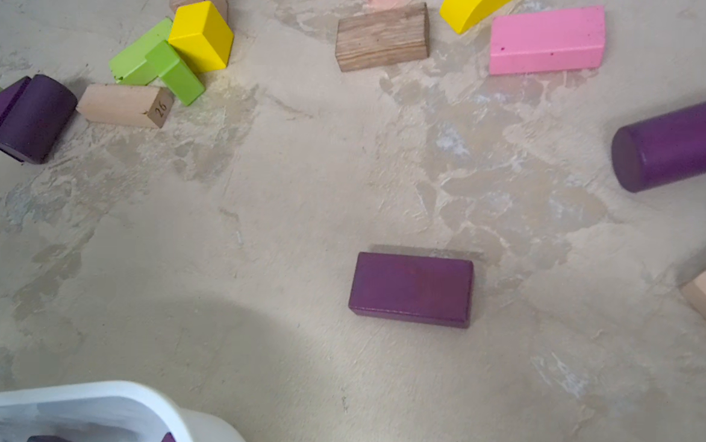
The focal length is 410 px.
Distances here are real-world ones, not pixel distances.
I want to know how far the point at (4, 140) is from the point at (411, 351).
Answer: 13.2 in
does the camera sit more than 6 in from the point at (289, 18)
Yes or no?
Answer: Yes
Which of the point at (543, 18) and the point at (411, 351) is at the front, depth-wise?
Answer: The point at (411, 351)
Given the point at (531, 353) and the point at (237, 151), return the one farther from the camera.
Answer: The point at (237, 151)
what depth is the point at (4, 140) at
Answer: 12.9 in
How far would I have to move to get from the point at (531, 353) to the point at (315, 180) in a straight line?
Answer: 6.1 in
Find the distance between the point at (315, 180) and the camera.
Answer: 10.3 in
